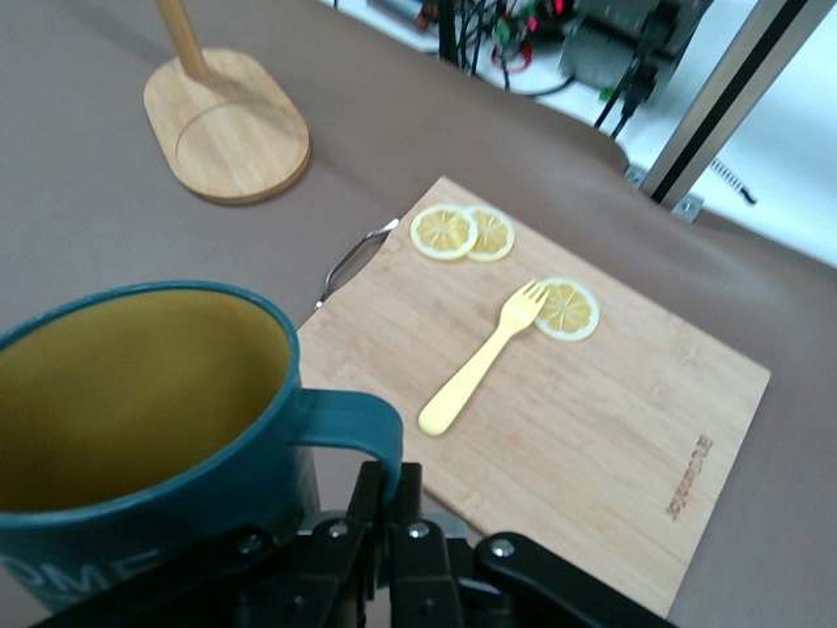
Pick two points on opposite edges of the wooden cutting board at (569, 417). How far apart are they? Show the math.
Actual size: about 32.4 cm
Endpoints: (345, 284), (713, 503)
Size in the image = sqrt((713 - 345)^2 + (503 - 284)^2) = 428 px
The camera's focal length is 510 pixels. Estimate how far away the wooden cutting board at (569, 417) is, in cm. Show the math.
Distance from the camera = focal length * actual size / size in the image = 510 * 32.4 / 428 = 38.6 cm
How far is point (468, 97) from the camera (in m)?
0.552
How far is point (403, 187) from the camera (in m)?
0.494
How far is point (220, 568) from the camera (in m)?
0.104
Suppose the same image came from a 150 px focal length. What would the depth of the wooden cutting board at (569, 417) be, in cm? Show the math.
Distance from the camera = focal length * actual size / size in the image = 150 * 32.4 / 428 = 11.4 cm
